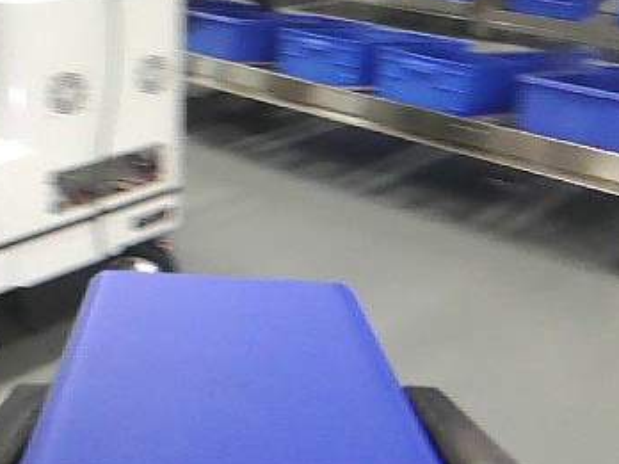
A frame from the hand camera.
1. Range to pixel <57, 461> in m? Reply in plain English.
Pixel <57, 461> sits about 0.09 m away.
2. Range to the steel shelf seen at <463, 128> in m? Reply in plain English.
Its depth is about 2.64 m.
3. Along the viewing direction, how far away is pixel <351, 111> in m? Reply in plain English.
Roughly 2.88 m from the viewpoint.
4. How far from the steel shelf seen at <463, 128> is pixel <121, 162> in m? Reply in plain English.
Best guess: 1.11 m.
5. What's the camera's distance to pixel <153, 15> in m? Reply in plain English.
1.89 m from the camera.
6. depth from camera for pixel <79, 136>
In m, please. Reply in plain English.
About 1.84 m.
7. Depth of pixel <570, 105> from the viewer in m? Reply in plain English.
I'd estimate 2.43 m.
8. Assess if pixel <121, 162> is at a larger distance from the camera than pixel <406, 205>. Answer yes or no.
No.
